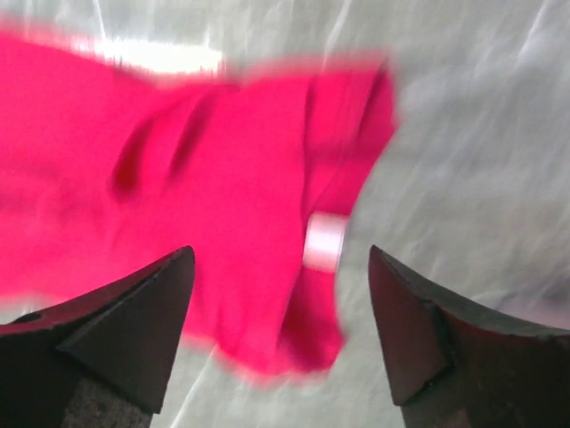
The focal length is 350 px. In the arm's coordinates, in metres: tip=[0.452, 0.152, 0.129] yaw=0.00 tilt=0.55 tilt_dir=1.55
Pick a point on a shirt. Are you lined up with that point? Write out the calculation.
Shirt: pixel (178, 187)
Going straight down, the gripper lands at: (285, 188)
Gap right in the image: about -0.077 m
Gap up in the image: about 0.002 m
Image right, in the arm's axes = (cos(yaw), sin(yaw)) = (cos(0.00), sin(0.00)) = (1.000, 0.000)
Image up, in the arm's axes = (-sin(yaw), cos(yaw)) = (0.000, 1.000)
Move = gap right * image right + gap up * image up = -0.077 * (1.000, 0.000) + 0.002 * (0.000, 1.000) = (-0.077, 0.002) m
Target = tip + move = (0.452, 0.152) + (-0.077, 0.002) = (0.375, 0.154) m
Length of the move = sqrt((-0.077)^2 + 0.002^2) = 0.077 m
Lined up (within 0.02 m)? 0.077 >= 0.02, so no
